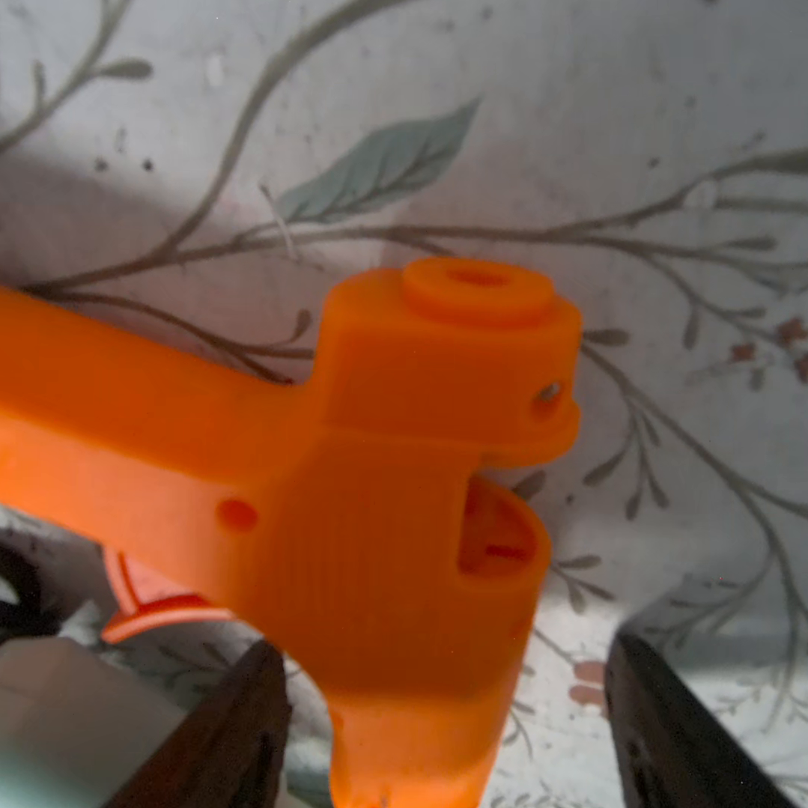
Point the gripper at the orange glue gun at pixel <310, 502>: going by the camera picture, up or down? Answer in a sentence.
=> Go up to aim at the orange glue gun at pixel <310, 502>.
To grab the orange glue gun at pixel <310, 502>, do I steer left or right? Answer in a sentence.
=> It's left for the orange glue gun at pixel <310, 502>.
